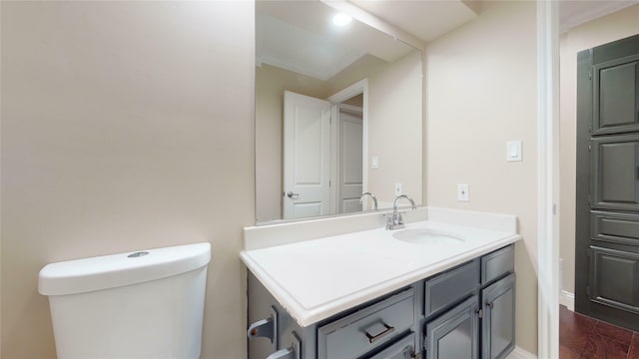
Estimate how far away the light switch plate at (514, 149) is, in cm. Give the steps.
Opposite edges: (514, 140), (514, 161)
Actual size ≈ 12.0 cm
Size in the image = 161 - 140 = 21 px
Focal length ≈ 240 px
Distance = focal length × actual size / size in the image = 240 × 12.0 / 21 = 137.1 cm
